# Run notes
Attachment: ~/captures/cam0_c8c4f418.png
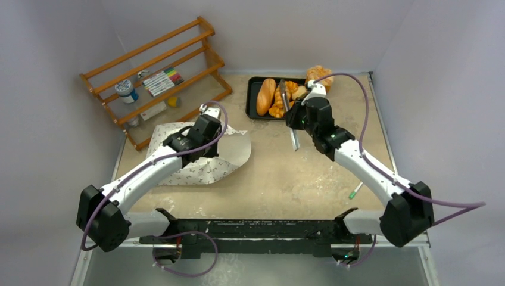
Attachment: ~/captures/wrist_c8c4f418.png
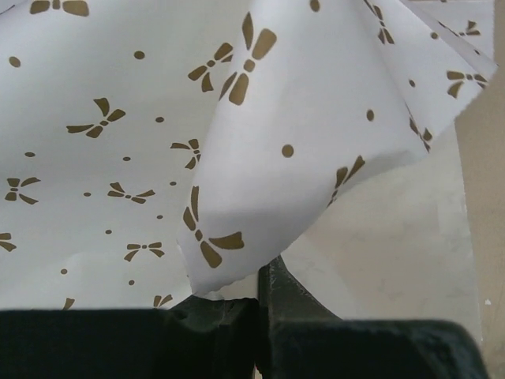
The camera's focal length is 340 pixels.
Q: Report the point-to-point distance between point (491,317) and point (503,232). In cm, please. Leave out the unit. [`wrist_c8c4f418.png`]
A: 7.8
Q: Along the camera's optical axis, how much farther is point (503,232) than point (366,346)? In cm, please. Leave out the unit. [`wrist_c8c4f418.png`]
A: 23.7
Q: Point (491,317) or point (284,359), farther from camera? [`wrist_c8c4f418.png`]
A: point (491,317)
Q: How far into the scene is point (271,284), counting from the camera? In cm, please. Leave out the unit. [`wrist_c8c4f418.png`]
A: 9.5
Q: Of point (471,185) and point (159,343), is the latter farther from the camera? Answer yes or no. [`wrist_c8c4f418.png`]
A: No.
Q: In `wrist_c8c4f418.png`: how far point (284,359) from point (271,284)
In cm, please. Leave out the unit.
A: 6.5
